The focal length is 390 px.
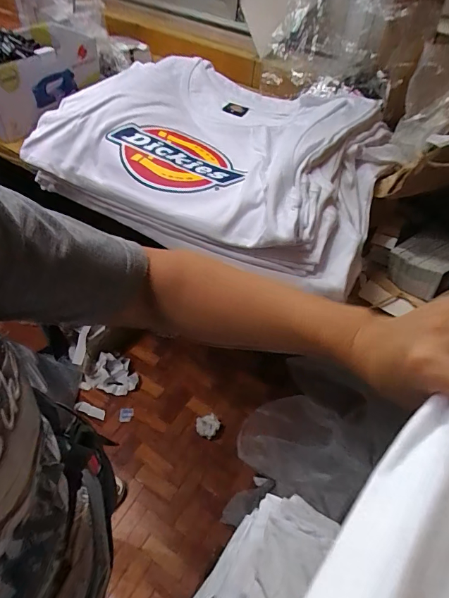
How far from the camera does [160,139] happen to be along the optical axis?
62.6 centimetres

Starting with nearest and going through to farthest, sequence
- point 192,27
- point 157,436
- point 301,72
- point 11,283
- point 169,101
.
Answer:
point 11,283, point 169,101, point 301,72, point 192,27, point 157,436

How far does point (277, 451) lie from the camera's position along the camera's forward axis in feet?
3.308

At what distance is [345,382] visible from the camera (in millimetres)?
1019

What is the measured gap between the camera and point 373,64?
0.851 metres

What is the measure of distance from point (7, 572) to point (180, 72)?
791 mm

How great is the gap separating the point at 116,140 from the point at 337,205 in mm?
359

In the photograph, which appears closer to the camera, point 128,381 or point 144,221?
point 144,221

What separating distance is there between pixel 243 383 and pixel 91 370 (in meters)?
0.527

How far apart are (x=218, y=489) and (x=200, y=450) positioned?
133 mm

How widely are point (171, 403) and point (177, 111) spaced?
38.46 inches

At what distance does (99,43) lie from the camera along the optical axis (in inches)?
33.87

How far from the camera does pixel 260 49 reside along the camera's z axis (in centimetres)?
108.8

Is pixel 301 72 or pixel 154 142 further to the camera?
pixel 301 72

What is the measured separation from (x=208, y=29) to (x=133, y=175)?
0.783 metres

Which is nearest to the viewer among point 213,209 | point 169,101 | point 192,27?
point 213,209

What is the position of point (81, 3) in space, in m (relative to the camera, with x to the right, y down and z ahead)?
(-0.343, -0.709, 0.935)

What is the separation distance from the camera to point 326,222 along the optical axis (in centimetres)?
50.5

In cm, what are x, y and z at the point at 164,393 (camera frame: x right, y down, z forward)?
(-21.2, 33.5, 140.1)

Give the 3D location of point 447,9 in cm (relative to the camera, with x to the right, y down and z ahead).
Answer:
(45.4, -59.1, 78.3)

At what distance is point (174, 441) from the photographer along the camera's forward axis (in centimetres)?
128.4

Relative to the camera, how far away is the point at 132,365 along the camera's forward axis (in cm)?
147.9

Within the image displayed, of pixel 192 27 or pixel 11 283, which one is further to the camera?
pixel 192 27
